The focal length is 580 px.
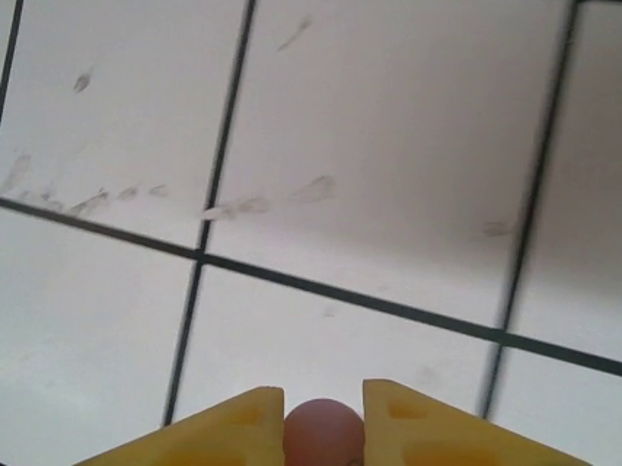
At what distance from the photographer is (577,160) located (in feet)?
0.521

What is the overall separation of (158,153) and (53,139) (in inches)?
1.84

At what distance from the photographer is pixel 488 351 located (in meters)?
0.168

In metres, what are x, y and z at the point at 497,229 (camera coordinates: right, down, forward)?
(0.054, -0.001, 0.166)

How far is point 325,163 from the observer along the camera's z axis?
7.16 inches

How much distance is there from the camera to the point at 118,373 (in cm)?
20.7

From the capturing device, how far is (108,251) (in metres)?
0.208

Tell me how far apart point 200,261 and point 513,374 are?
0.105 m

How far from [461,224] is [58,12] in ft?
0.552

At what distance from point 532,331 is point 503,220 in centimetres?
3.2

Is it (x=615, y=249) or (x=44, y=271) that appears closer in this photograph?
(x=615, y=249)

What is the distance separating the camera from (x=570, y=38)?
0.159 metres

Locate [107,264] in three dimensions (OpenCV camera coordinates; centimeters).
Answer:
(-7.4, 1.1, 20.8)

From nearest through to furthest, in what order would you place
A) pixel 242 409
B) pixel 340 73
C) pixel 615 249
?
pixel 242 409 → pixel 615 249 → pixel 340 73

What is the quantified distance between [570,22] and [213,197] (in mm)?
122

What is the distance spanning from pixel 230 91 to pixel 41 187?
8.5 centimetres

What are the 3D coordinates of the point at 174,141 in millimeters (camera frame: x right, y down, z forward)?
(-48, -32, 199)

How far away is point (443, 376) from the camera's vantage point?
172 millimetres

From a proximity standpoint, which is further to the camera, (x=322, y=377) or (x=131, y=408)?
(x=131, y=408)

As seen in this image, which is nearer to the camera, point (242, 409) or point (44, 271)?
point (242, 409)

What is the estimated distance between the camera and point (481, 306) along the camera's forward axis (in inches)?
6.61

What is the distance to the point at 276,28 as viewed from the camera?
0.186 metres

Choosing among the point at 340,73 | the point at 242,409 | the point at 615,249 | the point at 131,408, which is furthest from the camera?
the point at 131,408
